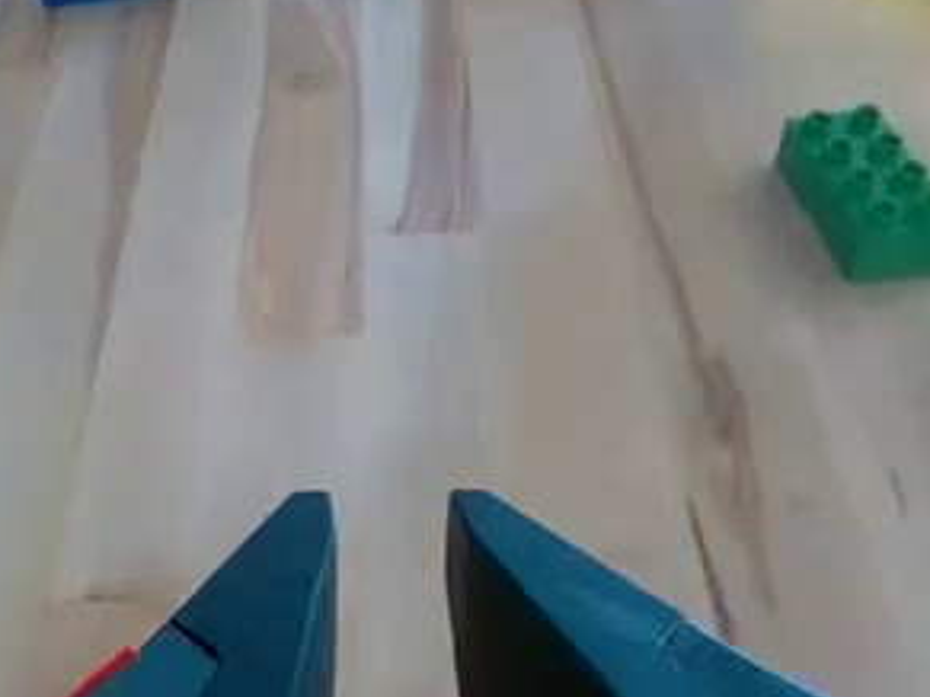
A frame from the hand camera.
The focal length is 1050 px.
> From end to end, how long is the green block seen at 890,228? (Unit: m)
0.064 m
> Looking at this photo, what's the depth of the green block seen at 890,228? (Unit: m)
0.315 m
